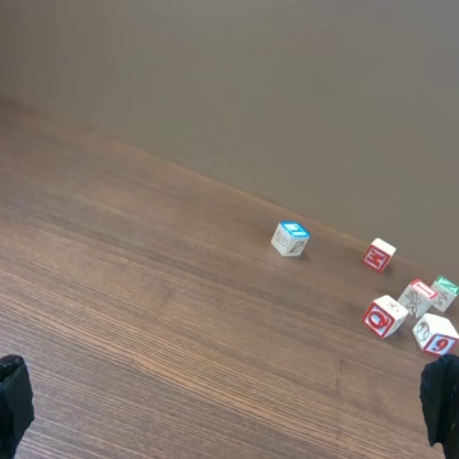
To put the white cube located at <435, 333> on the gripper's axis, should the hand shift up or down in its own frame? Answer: For pointing at the white cube located at <435, 333>, the required vertical shift in the gripper frame is down.
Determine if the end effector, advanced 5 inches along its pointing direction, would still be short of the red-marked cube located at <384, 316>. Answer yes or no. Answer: Yes
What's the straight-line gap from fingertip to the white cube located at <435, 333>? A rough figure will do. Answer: It's 16 inches.
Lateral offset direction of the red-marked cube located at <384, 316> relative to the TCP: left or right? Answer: Right, that's it.
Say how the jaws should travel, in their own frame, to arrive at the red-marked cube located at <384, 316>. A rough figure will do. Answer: Move 6 inches to the right, 8 inches down and 11 inches forward.
